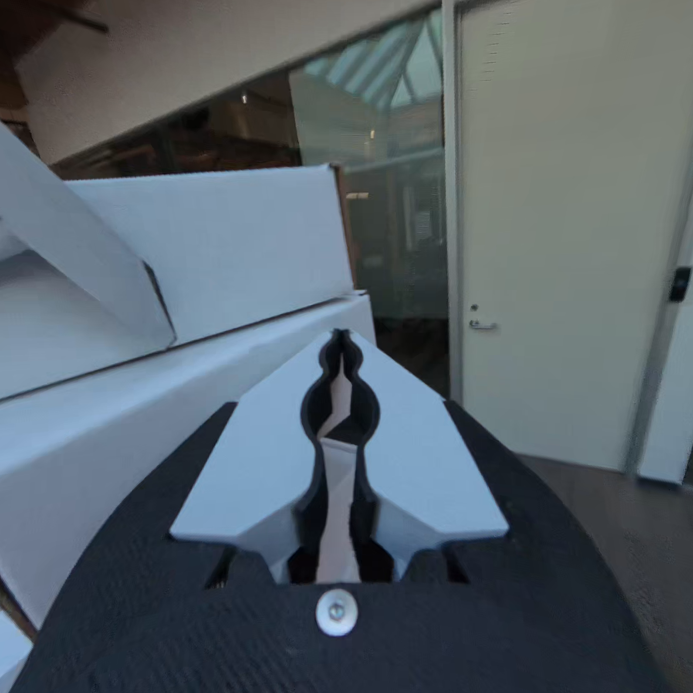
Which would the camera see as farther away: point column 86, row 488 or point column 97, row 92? point column 97, row 92
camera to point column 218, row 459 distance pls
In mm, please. 78
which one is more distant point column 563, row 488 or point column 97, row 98 point column 97, row 98
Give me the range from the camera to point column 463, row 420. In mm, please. 90
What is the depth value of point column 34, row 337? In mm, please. 95
